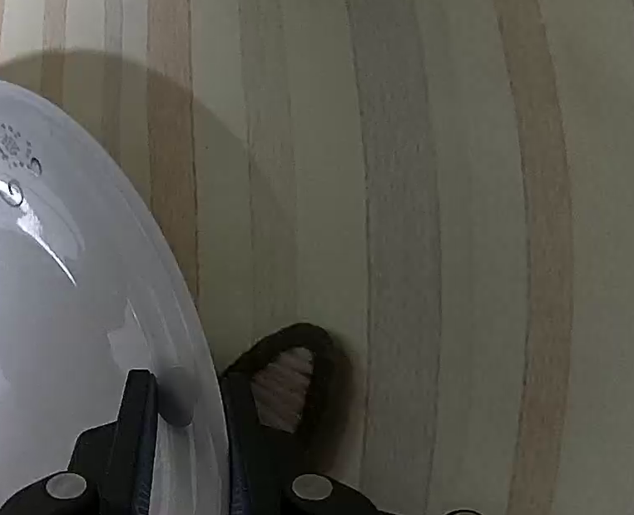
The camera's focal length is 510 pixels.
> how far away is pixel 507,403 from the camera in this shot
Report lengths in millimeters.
119 millimeters
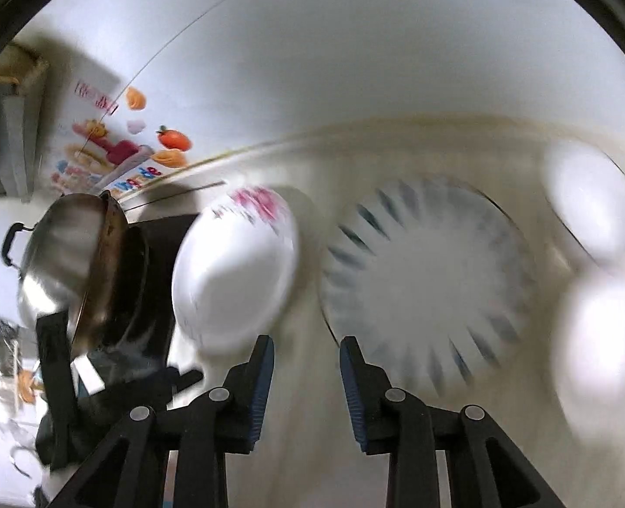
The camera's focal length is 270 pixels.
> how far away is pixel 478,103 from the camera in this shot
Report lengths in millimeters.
193 millimeters
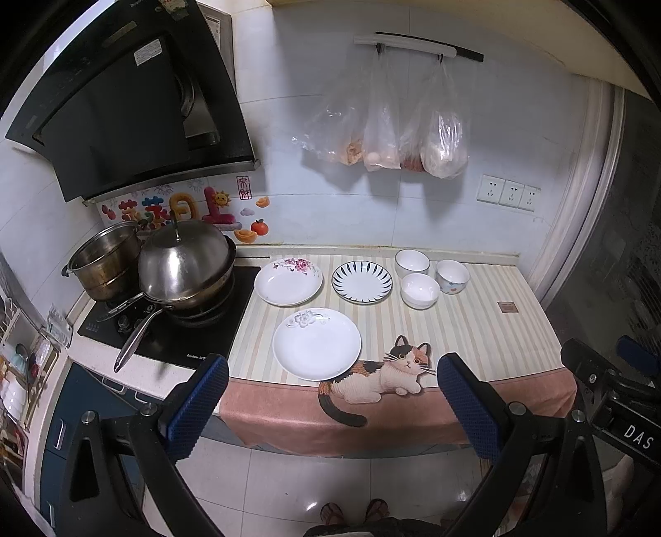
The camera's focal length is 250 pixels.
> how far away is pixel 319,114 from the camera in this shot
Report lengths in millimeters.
496 millimeters
